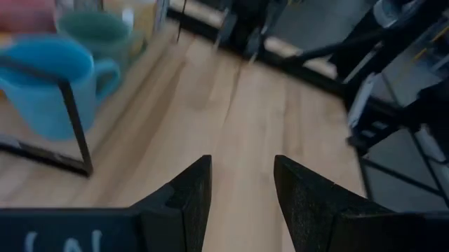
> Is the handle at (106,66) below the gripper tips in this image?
no
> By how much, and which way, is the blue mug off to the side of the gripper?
left 0.218 meters
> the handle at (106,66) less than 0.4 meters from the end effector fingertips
yes
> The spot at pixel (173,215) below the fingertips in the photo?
yes
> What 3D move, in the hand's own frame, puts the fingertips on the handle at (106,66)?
left 0.160 meters, up 0.033 meters and forward 0.195 meters
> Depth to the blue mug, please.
0.265 meters
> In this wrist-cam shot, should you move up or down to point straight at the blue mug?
up
